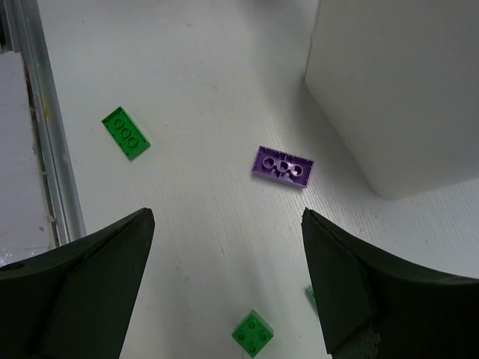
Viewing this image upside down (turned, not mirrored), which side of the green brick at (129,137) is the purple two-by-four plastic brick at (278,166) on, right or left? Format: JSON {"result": "left"}
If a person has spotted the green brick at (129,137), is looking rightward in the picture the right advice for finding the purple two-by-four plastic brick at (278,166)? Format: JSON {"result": "yes"}
